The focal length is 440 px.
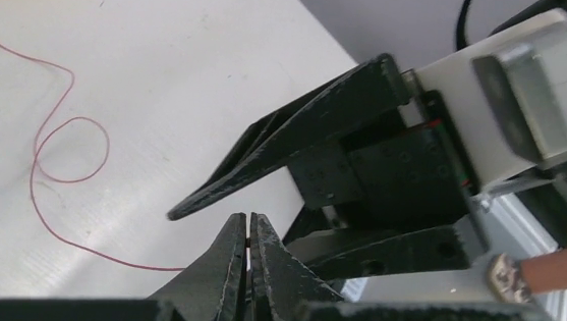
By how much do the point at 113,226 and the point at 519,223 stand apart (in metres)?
0.79

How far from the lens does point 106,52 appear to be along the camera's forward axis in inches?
19.24

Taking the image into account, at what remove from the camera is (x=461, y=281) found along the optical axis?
29.09 inches

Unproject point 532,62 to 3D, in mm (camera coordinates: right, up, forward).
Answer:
(78, 31, 144)

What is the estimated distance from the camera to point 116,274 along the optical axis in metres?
0.42

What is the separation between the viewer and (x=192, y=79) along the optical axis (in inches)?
21.36

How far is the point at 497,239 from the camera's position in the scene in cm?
83.7

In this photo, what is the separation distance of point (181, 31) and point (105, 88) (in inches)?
5.34

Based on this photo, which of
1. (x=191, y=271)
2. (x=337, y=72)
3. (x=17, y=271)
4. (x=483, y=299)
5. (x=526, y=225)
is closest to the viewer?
(x=191, y=271)

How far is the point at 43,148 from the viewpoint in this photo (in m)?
0.42

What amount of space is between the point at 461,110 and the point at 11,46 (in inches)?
17.26

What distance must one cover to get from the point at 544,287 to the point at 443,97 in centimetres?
82.9

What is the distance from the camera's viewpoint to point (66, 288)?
38.8 centimetres

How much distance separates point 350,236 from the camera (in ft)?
0.72

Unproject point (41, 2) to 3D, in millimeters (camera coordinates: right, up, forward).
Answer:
(-264, 171, 464)

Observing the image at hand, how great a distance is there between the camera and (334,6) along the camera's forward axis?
724 mm

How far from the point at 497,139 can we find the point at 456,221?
0.04m

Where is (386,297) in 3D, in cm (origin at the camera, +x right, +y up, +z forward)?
(14.2, -19.1, 62.2)

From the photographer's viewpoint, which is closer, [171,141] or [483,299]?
[171,141]

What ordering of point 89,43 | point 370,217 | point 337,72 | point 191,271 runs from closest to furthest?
point 191,271 < point 370,217 < point 89,43 < point 337,72

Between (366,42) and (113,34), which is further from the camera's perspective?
(366,42)

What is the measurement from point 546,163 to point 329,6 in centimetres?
62.8

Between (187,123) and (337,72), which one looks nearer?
(187,123)
